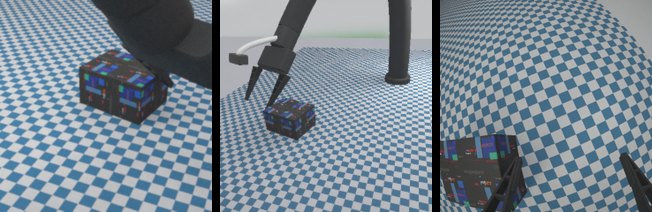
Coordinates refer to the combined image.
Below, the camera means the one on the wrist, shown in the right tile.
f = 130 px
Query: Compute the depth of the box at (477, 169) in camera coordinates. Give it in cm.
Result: Approximately 10.7 cm.
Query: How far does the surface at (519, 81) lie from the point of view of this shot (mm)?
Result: Approximately 189 mm.
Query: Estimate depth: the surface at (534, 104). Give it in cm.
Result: Approximately 17.7 cm.
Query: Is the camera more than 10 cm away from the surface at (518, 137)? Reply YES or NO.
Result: YES.
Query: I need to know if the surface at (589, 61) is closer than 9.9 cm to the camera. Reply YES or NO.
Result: NO.
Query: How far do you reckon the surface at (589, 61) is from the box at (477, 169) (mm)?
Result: Approximately 207 mm.
